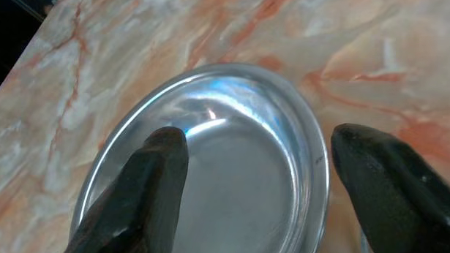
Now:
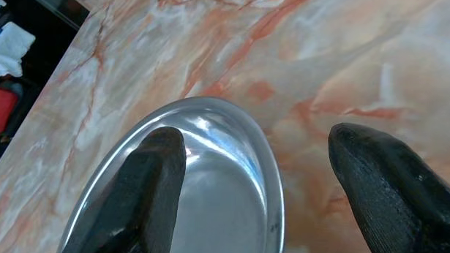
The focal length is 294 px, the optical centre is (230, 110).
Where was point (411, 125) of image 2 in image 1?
[413, 85]
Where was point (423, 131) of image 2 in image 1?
[423, 89]
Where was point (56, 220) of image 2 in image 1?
[48, 198]
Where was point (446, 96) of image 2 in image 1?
[441, 61]
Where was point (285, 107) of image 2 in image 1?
[296, 76]
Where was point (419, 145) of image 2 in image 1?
[421, 101]
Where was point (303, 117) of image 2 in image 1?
[314, 84]
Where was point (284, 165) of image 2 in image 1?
hidden
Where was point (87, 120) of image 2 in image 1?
[73, 100]
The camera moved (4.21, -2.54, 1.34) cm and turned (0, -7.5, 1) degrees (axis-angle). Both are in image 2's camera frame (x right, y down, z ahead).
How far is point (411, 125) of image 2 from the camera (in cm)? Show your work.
Same point in image 1: (413, 85)
Lens distortion: small
With the camera's turn undone = (413, 85) rotated by (0, 7.5, -1) degrees = (471, 79)
Disparity in x = 471 − 411 = 60 px
Pixels from centre = 471 − 230 = 241 px
Depth = (focal length × move right − pixels from centre × move ahead) ÷ disparity = (294 × 4.21 − 241 × 1.34) ÷ 60 = (1237.74 − 322.94) ÷ 60 = 914.8 ÷ 60 = 15.2 cm
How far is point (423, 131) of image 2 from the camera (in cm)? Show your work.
Same point in image 1: (423, 89)
Lens distortion: small
With the camera's turn undone = (423, 89) rotated by (0, 7.5, -1) degrees = (483, 83)
Disparity in x = 483 − 423 = 60 px
Pixels from centre = 483 − 230 = 253 px
Depth = (focal length × move right − pixels from centre × move ahead) ÷ disparity = (294 × 4.21 − 253 × 1.34) ÷ 60 = (1237.74 − 339.02) ÷ 60 = 898.72 ÷ 60 = 15.0 cm
